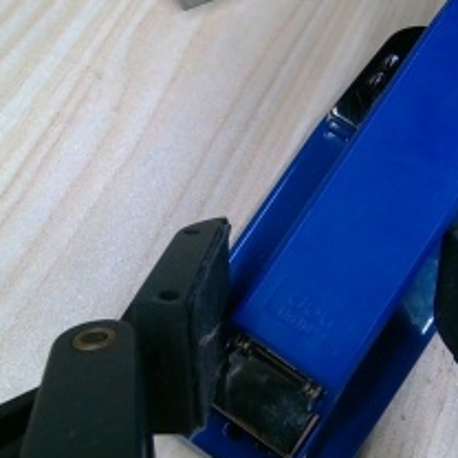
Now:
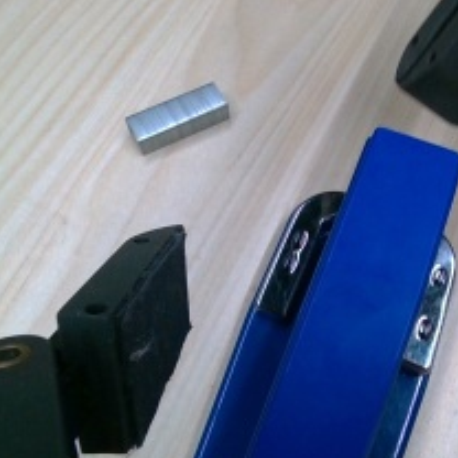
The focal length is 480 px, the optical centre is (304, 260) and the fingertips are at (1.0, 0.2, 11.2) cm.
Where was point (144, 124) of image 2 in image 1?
out of view
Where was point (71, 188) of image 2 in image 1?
[103, 42]
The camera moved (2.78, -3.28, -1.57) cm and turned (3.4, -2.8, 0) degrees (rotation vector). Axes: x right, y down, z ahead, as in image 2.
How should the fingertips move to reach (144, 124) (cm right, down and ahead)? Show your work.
Same point in image 1: out of view, so can't triangulate
Depth ≈ 17.1 cm
Right of the camera = (x − centre x) × depth / focal length = (144 − 304) × 17.1 / 480 = -5.7 cm
Down from the camera = (y − centre y) × depth / focal length = (124 − 260) × 17.1 / 480 = -4.8 cm
From the fingertips = (right, down, depth) − fingertips = (-5.7, -4.8, 17.1) − (1.0, 0.2, 11.2) = (-6.7, -5.0, 5.9) cm
Between the fingers? no
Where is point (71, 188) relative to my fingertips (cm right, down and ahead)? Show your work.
Same point in image 1: (103, 42)
Lens distortion: small
Without the rotation = (103, 42) rotated by (-3.4, 2.8, 0) degrees = (135, 79)
Shift in y = 79 − 188 = -109 px
Pixels from centre = 79 − 260 = -181 px
Depth = (focal length × move down − pixels from centre × move ahead) / shift = (480 × (-3.28) − (-181) × (-1.57)) / (-109) = (-1574.4 − 284.17) / (-109) = -1858.57 / (-109) = 17.1 cm
Right of the camera = (x − centre x) × depth / focal length = (71 − 304) × 17.1 / 480 = -8.3 cm
Down from the camera = (y − centre y) × depth / focal length = (188 − 260) × 17.1 / 480 = -2.6 cm
From the fingertips = (right, down, depth) − fingertips = (-8.3, -2.6, 17.1) − (1.0, 0.2, 11.2) = (-9.3, -2.8, 5.9) cm
Between the fingers? no
